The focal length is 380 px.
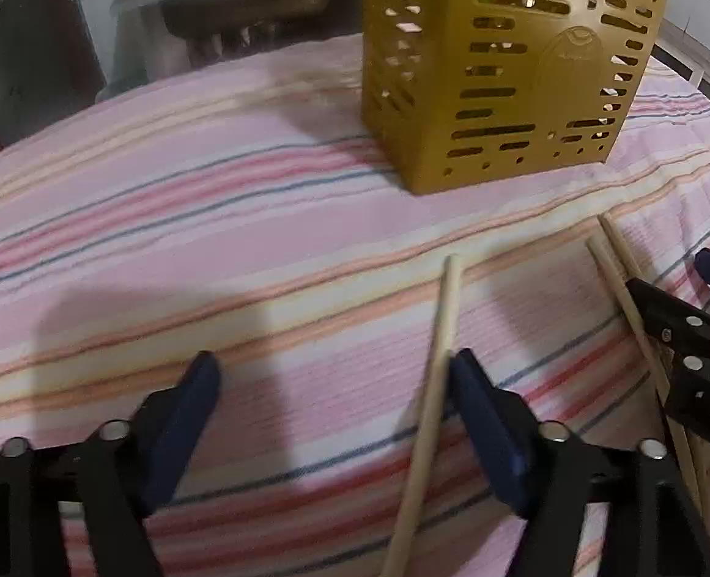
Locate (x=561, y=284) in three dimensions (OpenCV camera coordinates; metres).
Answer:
(0.088, 0.000, 0.145)

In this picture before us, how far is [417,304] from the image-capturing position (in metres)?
0.139

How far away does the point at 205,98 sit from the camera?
20.9 cm

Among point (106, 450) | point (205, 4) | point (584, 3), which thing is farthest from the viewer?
point (205, 4)

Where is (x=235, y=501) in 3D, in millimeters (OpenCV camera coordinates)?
(-35, 66, 99)

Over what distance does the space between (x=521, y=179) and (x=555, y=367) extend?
0.345 feet

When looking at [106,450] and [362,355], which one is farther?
[362,355]

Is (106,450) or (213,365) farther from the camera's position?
(213,365)

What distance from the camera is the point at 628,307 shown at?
135 millimetres

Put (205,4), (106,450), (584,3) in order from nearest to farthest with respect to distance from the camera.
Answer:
(106,450) → (584,3) → (205,4)

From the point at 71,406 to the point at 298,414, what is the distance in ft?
0.284

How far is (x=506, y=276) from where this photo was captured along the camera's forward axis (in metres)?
0.147

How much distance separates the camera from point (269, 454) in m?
0.108

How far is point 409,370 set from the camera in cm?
12.5

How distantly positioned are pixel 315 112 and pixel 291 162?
4.7 centimetres

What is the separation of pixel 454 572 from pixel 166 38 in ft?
3.406

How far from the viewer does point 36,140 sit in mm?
193

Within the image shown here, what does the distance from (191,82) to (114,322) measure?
18.7 centimetres

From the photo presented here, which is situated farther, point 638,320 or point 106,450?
point 638,320

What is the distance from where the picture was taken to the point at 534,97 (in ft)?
0.468

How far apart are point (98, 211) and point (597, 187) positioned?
0.896ft

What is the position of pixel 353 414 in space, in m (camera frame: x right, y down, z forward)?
(0.000, 0.040, 0.117)

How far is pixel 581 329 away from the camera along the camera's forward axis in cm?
13.4
